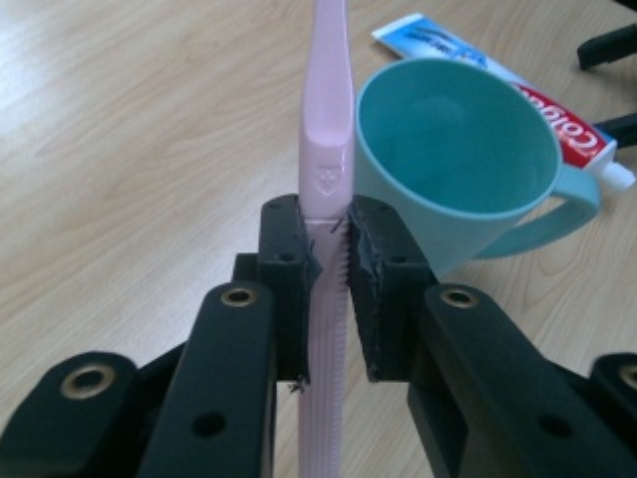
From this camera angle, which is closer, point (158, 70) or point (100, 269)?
point (100, 269)

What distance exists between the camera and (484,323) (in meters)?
0.07

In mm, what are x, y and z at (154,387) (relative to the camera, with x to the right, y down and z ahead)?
(-26, 24, 67)

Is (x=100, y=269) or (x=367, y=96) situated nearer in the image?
(x=367, y=96)

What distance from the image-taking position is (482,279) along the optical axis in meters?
0.27

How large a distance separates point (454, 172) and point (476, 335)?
0.18 meters

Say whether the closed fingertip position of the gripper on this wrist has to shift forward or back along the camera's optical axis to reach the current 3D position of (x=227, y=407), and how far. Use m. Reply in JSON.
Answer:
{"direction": "back", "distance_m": 0.059}

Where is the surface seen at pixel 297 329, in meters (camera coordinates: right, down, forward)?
(-0.004, 0.017, 0.083)

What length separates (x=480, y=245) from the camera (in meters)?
0.18

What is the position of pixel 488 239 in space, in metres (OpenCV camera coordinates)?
(0.069, 0.000, 0.178)

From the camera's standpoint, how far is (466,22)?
38.5 cm

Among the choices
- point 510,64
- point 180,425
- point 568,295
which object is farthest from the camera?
point 510,64

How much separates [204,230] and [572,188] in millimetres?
188

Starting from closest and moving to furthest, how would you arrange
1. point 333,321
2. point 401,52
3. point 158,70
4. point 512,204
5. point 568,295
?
point 333,321 < point 512,204 < point 568,295 < point 158,70 < point 401,52

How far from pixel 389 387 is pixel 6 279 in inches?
8.32

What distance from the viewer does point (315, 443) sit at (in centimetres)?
12.6

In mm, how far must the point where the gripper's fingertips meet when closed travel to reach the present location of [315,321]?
20

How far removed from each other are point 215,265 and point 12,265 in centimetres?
10.9

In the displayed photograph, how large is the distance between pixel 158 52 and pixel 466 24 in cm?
26.3

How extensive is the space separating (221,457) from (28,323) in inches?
8.53

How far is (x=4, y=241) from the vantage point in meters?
0.23

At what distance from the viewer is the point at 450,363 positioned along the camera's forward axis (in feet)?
0.22

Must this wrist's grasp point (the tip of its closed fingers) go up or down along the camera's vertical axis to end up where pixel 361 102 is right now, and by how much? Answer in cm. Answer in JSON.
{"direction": "up", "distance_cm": 5.8}

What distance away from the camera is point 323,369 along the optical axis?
0.389 feet

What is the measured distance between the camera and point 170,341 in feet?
0.72

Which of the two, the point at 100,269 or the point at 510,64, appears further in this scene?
the point at 510,64

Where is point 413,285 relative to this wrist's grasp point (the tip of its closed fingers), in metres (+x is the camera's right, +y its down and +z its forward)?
(0.013, 0.007, -0.031)
